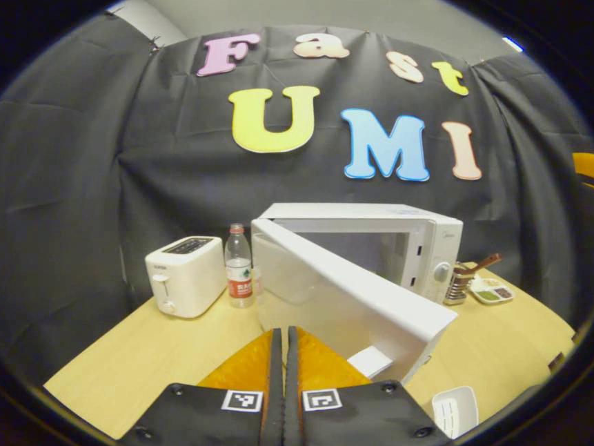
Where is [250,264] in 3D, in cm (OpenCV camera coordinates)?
(-11.6, 11.8, 53.3)

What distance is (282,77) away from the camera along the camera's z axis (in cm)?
72.0

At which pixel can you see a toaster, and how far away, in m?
(186, 275), 0.423 m

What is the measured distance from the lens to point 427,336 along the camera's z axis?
0.267 ft

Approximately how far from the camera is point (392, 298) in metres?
0.120

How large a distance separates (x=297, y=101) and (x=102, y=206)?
0.855 metres

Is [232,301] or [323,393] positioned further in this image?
[232,301]

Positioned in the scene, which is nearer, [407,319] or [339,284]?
[407,319]

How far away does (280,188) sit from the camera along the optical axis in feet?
2.468

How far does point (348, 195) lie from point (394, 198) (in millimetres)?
184

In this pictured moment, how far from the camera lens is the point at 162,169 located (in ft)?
2.281

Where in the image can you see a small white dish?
[455,410]

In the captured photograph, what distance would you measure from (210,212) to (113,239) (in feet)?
1.377

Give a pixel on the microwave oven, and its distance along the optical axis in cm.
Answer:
(391,243), 49.5 cm

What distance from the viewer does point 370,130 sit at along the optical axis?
0.746m

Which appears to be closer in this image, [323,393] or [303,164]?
[323,393]

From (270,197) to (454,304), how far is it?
716mm

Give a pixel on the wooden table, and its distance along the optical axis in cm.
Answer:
(150, 357), 27.8 cm

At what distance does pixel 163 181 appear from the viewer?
702mm

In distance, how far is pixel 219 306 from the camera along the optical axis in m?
0.516

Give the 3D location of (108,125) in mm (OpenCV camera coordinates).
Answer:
(-731, -455, 546)

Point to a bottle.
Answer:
(238, 266)
